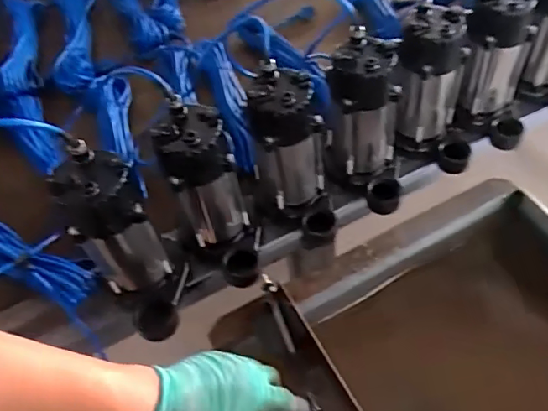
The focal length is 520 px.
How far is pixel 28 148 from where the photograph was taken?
979mm

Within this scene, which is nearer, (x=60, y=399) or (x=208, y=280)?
(x=60, y=399)

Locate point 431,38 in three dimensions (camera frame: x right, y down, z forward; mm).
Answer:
(233, -247, 751)

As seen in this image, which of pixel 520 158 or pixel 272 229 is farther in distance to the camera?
pixel 520 158

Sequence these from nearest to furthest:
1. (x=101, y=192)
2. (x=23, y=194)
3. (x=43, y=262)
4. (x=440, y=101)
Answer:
(x=101, y=192) < (x=43, y=262) < (x=440, y=101) < (x=23, y=194)

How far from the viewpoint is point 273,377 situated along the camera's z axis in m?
0.540

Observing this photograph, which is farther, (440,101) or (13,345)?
(440,101)

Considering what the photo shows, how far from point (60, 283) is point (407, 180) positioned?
1.876ft

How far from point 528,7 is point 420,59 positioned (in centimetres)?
17.6

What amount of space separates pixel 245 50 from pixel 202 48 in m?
0.113

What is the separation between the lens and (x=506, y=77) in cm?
86.5

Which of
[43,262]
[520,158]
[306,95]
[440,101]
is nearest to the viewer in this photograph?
[306,95]

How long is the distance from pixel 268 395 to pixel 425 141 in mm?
538

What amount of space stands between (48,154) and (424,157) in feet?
2.152

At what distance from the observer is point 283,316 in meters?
0.704

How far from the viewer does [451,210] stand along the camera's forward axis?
0.827m

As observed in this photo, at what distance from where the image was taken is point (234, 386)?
1.641 feet

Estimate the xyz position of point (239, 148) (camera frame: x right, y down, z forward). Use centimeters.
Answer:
(-5.3, -8.8, 81.9)

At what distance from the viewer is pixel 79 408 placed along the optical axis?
1.532 feet

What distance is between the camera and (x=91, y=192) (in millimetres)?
607

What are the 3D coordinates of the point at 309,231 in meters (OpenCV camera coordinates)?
(0.054, 0.040, 0.786)

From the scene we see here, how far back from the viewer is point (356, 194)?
0.864 meters

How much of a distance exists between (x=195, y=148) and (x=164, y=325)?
0.258 meters
